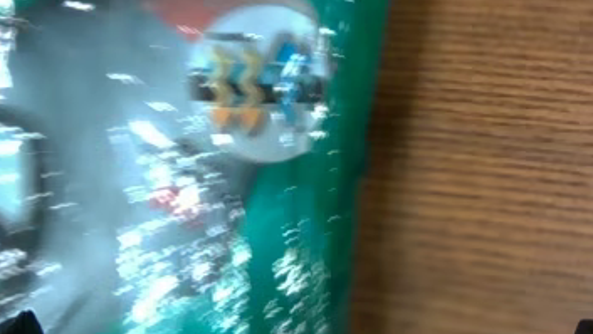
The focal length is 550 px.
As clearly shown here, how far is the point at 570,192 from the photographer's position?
11.6 cm

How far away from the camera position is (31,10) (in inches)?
4.58

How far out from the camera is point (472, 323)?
0.13 metres

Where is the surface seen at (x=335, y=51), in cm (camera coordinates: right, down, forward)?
(0.8, -2.3, 10.9)

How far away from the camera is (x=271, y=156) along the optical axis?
11.4 centimetres

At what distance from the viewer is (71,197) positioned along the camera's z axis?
125 mm

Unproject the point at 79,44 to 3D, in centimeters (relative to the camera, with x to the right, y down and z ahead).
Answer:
(-4.6, -2.6, 11.6)

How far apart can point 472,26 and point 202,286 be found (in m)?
0.08

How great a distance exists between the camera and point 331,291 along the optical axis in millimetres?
126

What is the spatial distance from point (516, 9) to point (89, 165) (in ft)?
0.32

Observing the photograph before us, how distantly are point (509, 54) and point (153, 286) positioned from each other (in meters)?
0.09

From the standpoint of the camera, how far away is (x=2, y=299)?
13.6 cm

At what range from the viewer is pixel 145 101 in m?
0.12

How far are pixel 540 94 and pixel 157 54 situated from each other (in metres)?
0.08

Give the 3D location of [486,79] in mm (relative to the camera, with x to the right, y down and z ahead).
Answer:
(40, -19, 114)

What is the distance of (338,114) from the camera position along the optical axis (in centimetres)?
11.3

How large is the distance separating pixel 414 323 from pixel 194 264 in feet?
0.18

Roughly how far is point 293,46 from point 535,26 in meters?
0.05

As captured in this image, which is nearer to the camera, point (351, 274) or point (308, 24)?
point (308, 24)
